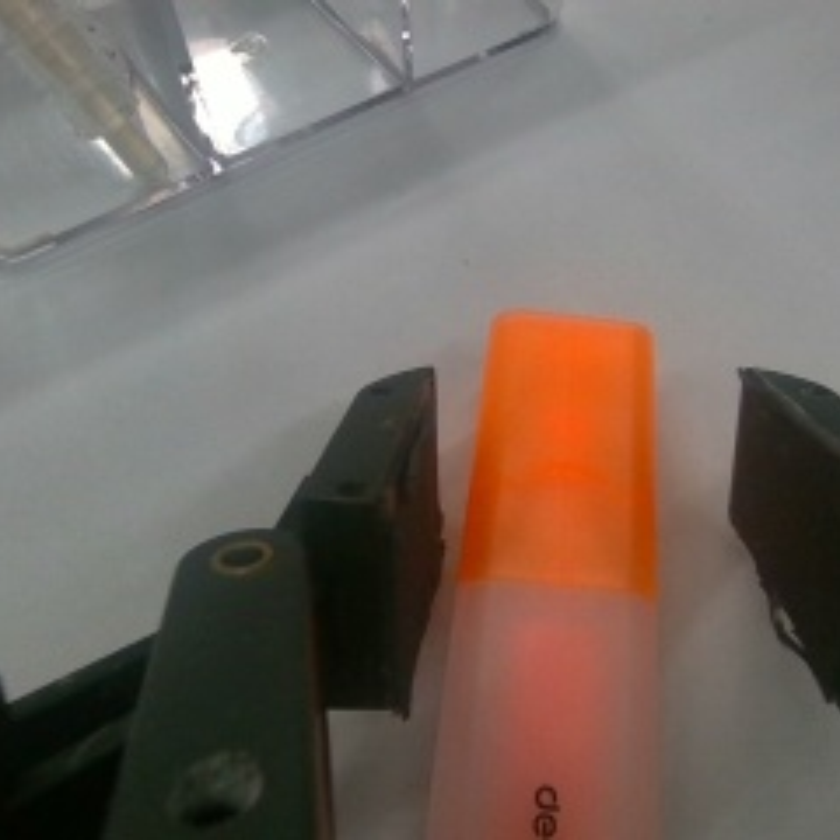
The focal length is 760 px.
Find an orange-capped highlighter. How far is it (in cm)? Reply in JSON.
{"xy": [551, 726], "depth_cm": 7.9}
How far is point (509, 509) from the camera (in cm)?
9.1
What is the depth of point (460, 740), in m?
0.080
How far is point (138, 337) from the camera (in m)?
0.120
